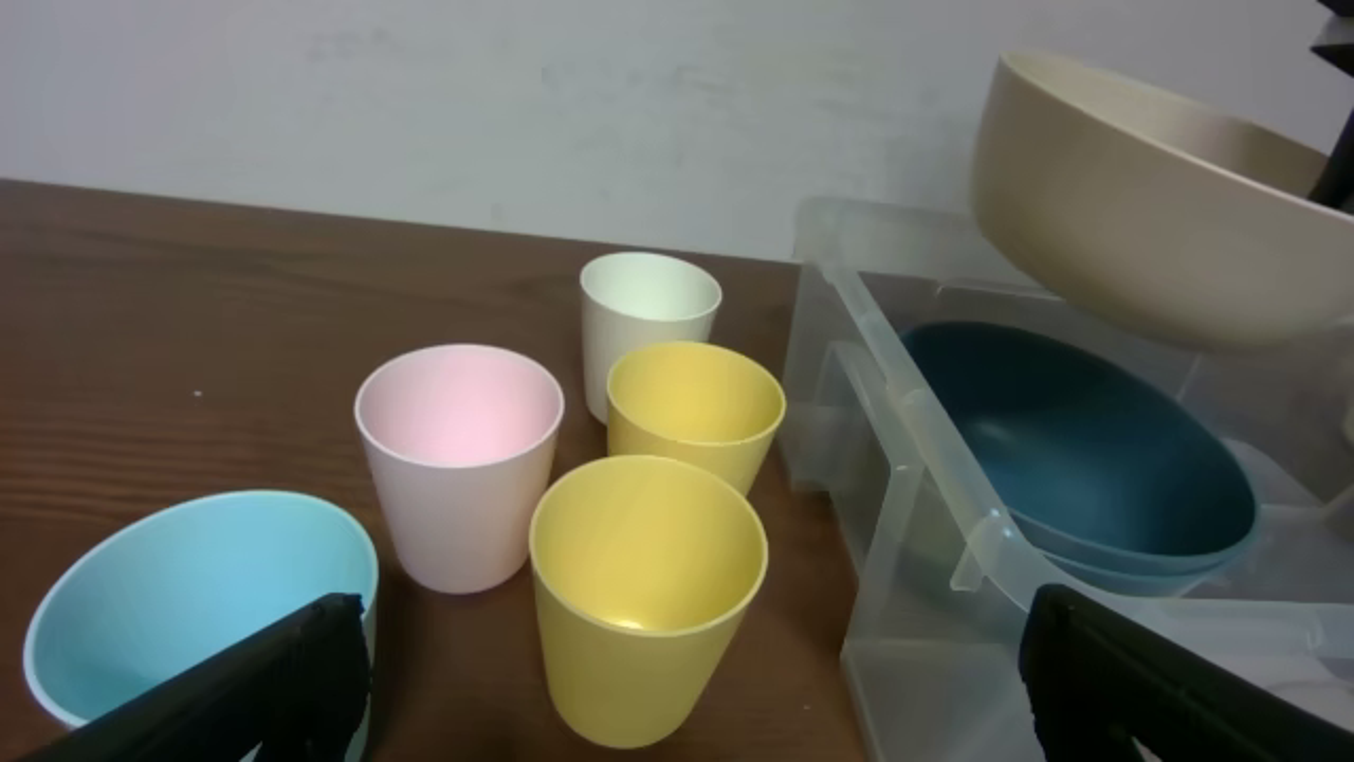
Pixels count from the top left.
Carrying the blue cup seen at (x=227, y=559) to the white cup seen at (x=650, y=295) means a horizontal move to the right in the frame.
For the white cup seen at (x=650, y=295) to end up where the pink cup seen at (x=458, y=411) is, the camera-frame move is 3.1 in to the left, 2.4 in down and 3.7 in back.
Horizontal centring requires the container seen at (x=904, y=271) to move toward the left.
Considering only the image's vertical axis, the way the container seen at (x=904, y=271) lies from the blue cup seen at (x=227, y=559) is up.
Pushing the container seen at (x=904, y=271) to the blue cup seen at (x=227, y=559) moves it, in depth from the camera, closer
